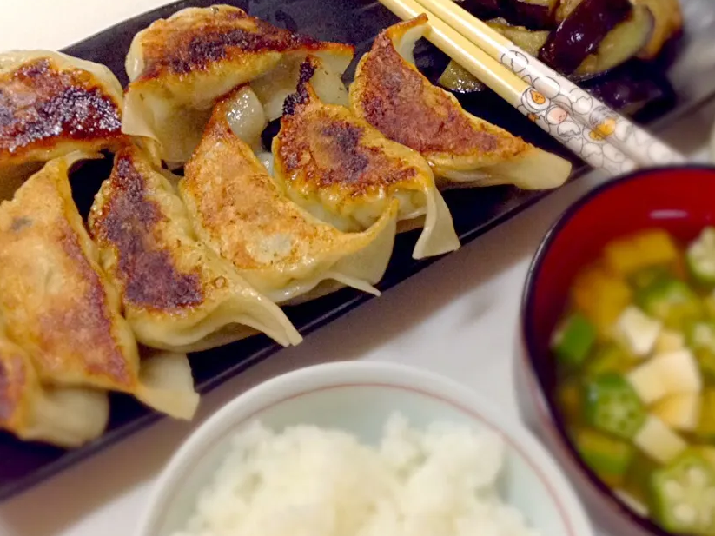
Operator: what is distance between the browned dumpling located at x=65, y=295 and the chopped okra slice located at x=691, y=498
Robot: Around 188 mm, point to point.
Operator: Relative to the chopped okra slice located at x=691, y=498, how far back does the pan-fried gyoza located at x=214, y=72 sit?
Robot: Estimated 89 mm.
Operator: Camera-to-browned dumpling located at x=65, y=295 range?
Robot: 355 mm or so.
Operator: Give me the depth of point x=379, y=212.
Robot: I'd say 384 mm.
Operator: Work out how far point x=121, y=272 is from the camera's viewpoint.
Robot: Roughly 369 mm from the viewpoint.
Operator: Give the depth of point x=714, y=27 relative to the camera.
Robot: I'd say 445 mm.
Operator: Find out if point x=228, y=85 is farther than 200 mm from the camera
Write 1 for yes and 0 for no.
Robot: 1
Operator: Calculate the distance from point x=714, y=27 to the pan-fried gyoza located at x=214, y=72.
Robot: I'd say 187 mm.
